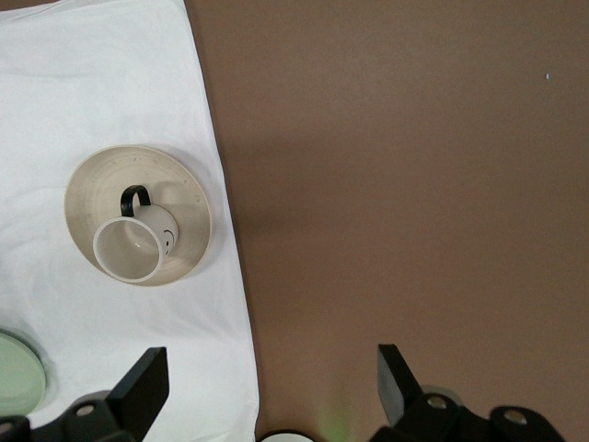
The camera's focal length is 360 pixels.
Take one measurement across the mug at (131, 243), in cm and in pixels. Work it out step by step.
Actual span ≈ 11.9 cm
Endpoints: (110, 275), (157, 206)
Apparent span = √((157 − 110)² + (275 − 206)²) = 83 px
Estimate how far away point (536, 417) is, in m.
0.094
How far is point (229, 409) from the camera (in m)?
0.683
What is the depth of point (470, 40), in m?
0.479
